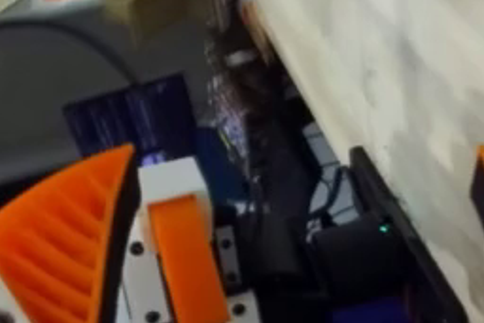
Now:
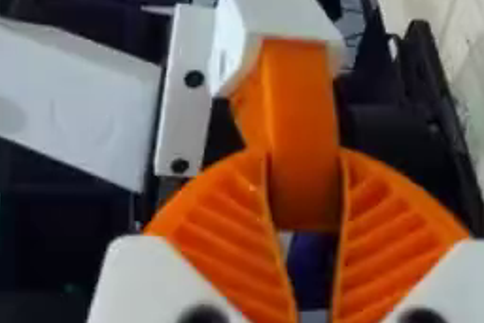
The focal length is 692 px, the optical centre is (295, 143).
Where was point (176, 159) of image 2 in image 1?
[149, 312]
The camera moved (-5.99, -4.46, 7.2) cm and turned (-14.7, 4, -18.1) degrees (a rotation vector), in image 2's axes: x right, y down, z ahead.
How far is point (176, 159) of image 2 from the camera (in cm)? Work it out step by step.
Match in image 1: (149, 312)
Lens distortion: small
Corrected for the turn = (149, 312) rotated by (14.7, -4, 18.1) degrees = (84, 75)
Shift in x = 84 − 176 = -92 px
Pixels from centre = 84 − 295 = -211 px
Depth = (focal length × move right − pixels from centre × move ahead) ÷ shift = (692 × (-5.99) − (-211) × 7.2) ÷ (-92) = (-4145.08 − (-1519.2)) ÷ (-92) = -2625.88 ÷ (-92) = 28.5 cm
